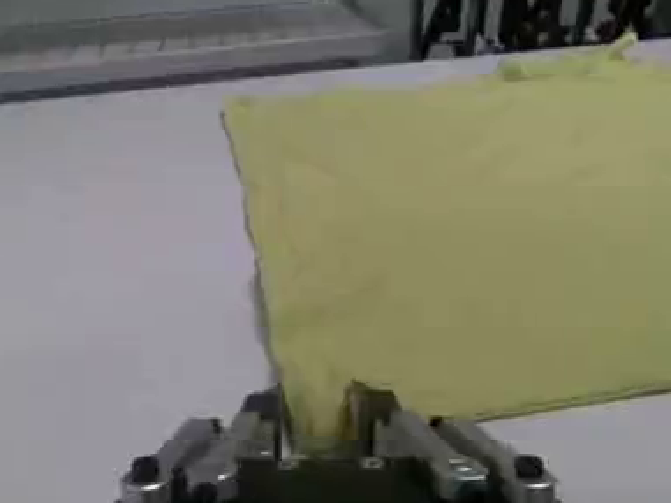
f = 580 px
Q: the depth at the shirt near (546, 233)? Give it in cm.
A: It's about 33.9 centimetres away.
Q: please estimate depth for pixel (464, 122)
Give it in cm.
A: I'd say 49.9 centimetres.
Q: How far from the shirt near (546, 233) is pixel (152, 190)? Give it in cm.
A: Approximately 25.5 centimetres.
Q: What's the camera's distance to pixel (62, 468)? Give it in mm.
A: Its depth is about 197 millimetres.
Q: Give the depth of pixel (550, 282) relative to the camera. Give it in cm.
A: Estimated at 29.8 centimetres.
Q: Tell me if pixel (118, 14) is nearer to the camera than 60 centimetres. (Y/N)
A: N
